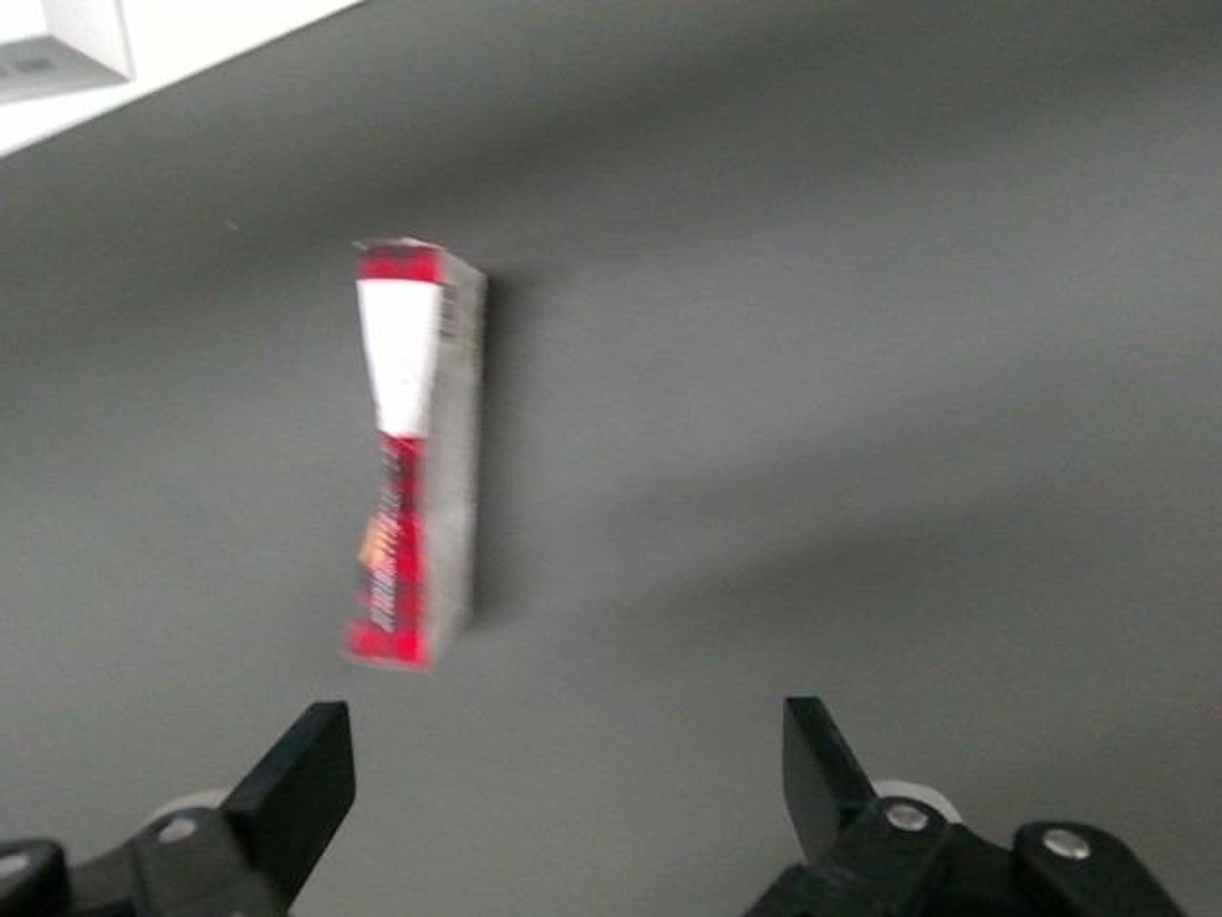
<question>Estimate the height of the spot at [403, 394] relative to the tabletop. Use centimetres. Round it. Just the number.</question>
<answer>10</answer>
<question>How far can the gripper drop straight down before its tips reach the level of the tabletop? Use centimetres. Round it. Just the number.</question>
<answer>30</answer>
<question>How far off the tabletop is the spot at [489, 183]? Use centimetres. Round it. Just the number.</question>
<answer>0</answer>
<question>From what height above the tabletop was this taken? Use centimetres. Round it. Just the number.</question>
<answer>45</answer>
